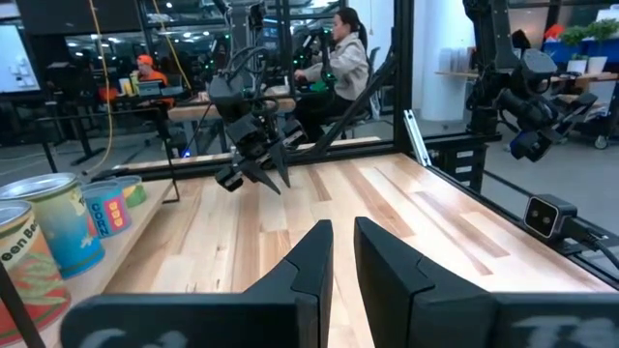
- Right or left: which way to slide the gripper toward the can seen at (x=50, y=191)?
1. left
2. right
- 1
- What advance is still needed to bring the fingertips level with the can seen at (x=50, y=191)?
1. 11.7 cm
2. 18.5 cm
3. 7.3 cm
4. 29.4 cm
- 2
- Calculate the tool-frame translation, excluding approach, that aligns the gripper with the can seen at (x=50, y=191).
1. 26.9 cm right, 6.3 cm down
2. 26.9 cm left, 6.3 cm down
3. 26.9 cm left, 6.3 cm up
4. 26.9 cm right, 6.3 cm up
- 2
